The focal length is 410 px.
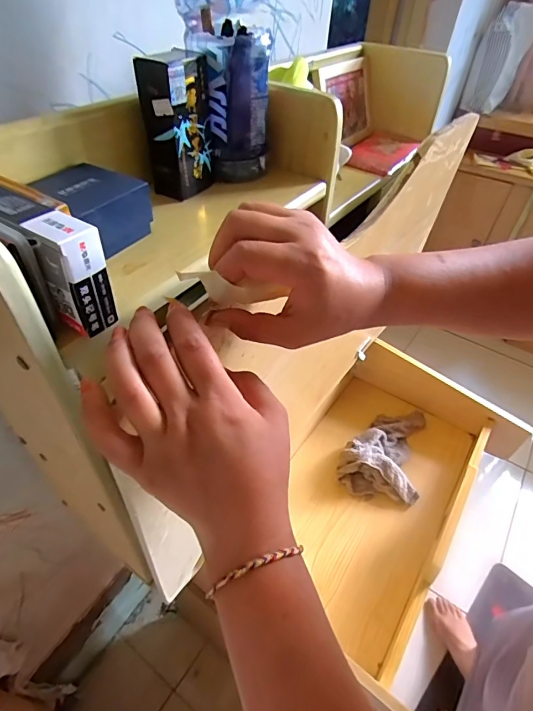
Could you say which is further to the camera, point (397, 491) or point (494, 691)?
point (397, 491)

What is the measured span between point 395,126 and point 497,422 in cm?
65.7

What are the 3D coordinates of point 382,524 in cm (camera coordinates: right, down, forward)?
(22.1, 32.2, 77.6)

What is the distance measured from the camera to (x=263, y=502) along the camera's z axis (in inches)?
8.97

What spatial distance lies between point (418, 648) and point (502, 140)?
206.1cm

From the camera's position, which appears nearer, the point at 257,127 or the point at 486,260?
the point at 486,260

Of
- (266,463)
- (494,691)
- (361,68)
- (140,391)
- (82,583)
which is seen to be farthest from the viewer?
(82,583)

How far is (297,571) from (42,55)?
0.502m

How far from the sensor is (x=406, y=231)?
0.666m

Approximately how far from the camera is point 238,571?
0.218m

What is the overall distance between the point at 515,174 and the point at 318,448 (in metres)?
1.606

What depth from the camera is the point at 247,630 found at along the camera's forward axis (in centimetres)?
21.3

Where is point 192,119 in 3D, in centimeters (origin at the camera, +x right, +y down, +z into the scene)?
(-7.1, -22.6, 38.8)

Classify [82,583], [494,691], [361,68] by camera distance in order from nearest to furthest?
[494,691] → [361,68] → [82,583]

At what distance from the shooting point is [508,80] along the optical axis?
1.894m

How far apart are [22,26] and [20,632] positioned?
91.5cm

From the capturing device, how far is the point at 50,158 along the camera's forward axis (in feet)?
1.116

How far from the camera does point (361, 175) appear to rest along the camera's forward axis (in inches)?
25.10

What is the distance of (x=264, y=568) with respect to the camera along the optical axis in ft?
0.718

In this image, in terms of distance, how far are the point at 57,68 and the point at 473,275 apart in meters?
0.442

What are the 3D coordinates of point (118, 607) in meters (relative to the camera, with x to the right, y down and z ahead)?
(-0.384, 0.652, 1.050)

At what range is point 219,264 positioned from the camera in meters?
0.244

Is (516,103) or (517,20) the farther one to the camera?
(516,103)
